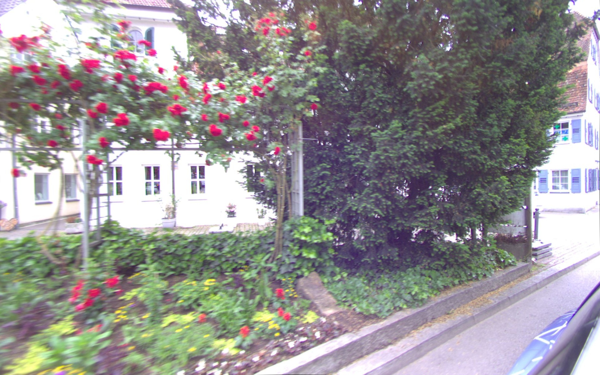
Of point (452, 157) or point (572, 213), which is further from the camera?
point (572, 213)

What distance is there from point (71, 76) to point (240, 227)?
8.79 metres

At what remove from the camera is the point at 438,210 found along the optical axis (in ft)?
13.0

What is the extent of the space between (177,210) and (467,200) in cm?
1052

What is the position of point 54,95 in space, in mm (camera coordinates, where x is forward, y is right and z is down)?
(3757, -2930, -1026)

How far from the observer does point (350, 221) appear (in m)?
4.48

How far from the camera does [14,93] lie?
3.25 m

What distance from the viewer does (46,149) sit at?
10.9 feet

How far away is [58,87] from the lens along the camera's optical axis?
3.25 metres

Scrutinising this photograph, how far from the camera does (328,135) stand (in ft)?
13.4

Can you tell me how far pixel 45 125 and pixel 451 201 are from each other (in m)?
5.03

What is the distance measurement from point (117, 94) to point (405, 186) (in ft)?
12.1

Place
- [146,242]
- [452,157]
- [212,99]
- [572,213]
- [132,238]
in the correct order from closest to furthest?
[212,99]
[452,157]
[146,242]
[132,238]
[572,213]

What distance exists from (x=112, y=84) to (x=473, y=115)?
3780mm

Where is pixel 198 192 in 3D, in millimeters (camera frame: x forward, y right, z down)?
(12238, -3829, 331)

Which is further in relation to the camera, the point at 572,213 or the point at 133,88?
the point at 572,213

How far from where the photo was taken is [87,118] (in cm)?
342

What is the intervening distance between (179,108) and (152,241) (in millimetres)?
7215

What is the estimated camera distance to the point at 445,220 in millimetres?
3864

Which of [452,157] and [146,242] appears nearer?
[452,157]

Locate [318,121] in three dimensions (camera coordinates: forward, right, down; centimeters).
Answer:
(403, 29, -78)

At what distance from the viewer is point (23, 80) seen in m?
3.10

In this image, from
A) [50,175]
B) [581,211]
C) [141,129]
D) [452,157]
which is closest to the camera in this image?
[141,129]
